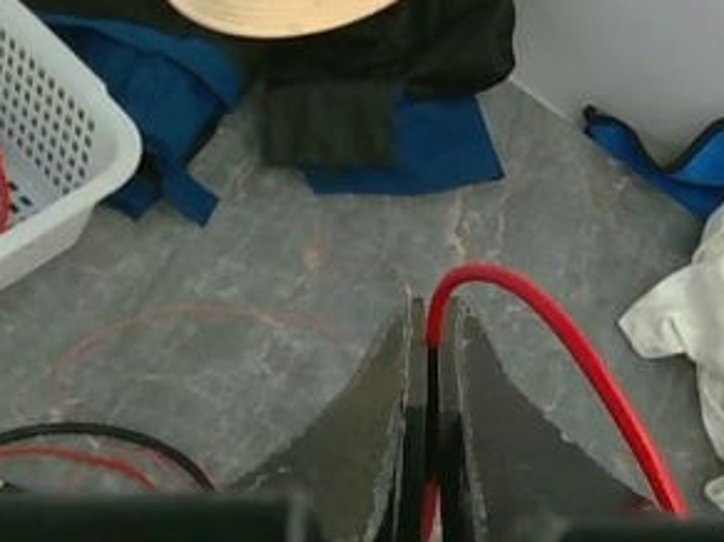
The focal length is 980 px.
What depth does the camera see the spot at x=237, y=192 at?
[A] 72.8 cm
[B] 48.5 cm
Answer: A
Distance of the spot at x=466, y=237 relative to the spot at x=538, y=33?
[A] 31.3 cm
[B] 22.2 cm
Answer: B
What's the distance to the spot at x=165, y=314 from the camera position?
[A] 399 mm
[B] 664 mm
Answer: B
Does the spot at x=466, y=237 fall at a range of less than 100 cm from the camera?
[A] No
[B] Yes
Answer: B
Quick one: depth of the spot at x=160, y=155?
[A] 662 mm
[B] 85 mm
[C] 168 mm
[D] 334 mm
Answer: A
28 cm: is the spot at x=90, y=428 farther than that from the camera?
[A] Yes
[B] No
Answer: A
